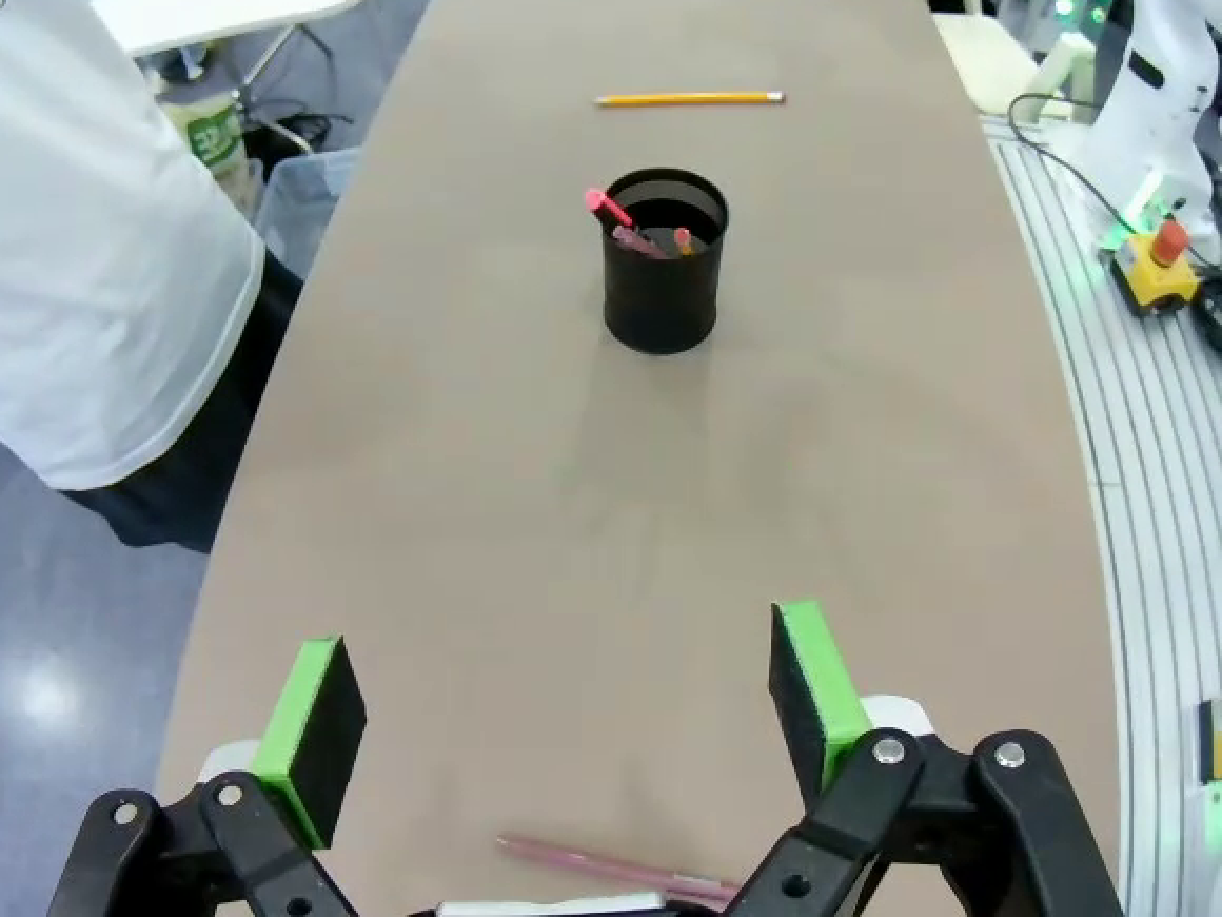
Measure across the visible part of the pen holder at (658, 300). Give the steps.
Actual size ~ 12.7 cm
Edges: (650, 353), (673, 169)
Size in the image = sqrt((673 - 650)**2 + (353 - 169)**2) = 185 px
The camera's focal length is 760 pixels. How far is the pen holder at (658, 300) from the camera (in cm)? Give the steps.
Distance from the camera = focal length * actual size / size in the image = 760 * 12.7 / 185 = 52.2 cm
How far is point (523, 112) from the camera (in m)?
0.681
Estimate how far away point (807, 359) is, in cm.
51.7
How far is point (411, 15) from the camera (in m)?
2.563
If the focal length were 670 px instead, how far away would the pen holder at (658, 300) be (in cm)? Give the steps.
Distance from the camera = focal length * actual size / size in the image = 670 * 12.7 / 185 = 46.0 cm
